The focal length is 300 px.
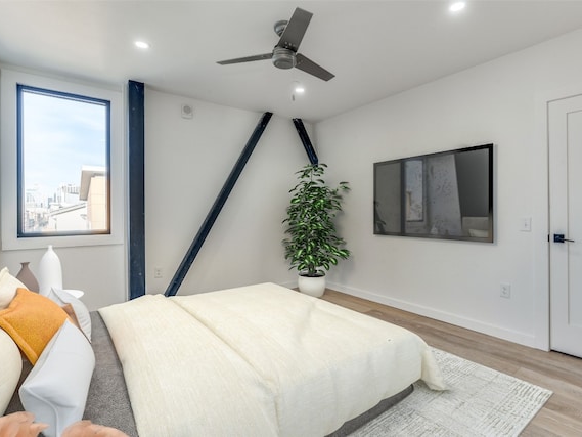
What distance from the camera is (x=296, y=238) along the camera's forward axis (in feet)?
13.7

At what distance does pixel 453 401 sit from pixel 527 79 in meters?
2.66

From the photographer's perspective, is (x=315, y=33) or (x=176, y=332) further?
(x=315, y=33)

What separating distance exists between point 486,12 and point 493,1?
0.12 m

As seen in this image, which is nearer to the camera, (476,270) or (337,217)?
(476,270)

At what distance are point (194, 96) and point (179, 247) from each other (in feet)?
6.04

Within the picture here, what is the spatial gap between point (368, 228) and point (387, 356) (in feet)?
8.44

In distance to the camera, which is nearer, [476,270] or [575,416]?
[575,416]

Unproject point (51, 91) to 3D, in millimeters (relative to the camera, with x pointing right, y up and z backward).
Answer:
(-2402, 1278, -3155)

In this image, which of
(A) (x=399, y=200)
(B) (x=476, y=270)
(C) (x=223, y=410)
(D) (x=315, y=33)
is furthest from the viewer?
(A) (x=399, y=200)

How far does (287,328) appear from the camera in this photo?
1.73 metres

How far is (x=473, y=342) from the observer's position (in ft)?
8.66

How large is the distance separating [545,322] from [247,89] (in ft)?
12.1

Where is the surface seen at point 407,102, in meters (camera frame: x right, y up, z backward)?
(1.37, 1.35, -3.48)

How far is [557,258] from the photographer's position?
2.39 metres

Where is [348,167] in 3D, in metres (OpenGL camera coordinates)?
(0.83, 0.73, -4.30)

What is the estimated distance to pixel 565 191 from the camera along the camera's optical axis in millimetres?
2349

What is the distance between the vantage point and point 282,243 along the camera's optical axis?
15.0 ft

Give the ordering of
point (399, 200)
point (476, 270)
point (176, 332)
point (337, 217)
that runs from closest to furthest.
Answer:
1. point (176, 332)
2. point (476, 270)
3. point (399, 200)
4. point (337, 217)

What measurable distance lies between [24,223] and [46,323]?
2373 millimetres

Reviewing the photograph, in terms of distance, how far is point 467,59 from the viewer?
108 inches

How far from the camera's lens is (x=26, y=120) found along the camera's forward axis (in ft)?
9.98

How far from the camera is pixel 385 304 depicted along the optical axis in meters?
3.77
